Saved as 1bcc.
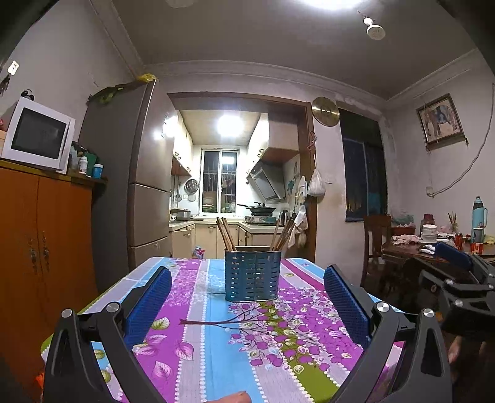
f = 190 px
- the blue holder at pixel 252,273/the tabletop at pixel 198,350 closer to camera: tabletop
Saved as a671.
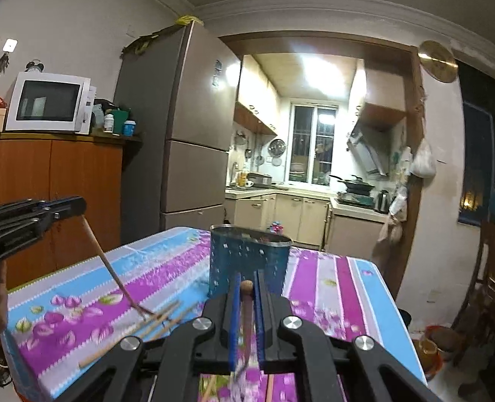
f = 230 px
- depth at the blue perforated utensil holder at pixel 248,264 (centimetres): 38.5
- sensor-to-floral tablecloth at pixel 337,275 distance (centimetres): 58.4
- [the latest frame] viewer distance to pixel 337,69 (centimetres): 225.1
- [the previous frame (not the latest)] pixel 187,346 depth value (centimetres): 26.3
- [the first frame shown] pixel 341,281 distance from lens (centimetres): 9.0
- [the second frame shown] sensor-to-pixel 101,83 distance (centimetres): 111.3
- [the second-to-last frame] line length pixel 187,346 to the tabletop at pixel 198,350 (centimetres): 2.3
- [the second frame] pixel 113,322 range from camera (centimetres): 29.6
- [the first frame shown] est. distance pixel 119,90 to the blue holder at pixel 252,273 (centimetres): 139.6
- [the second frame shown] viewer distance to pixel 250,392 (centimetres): 20.9
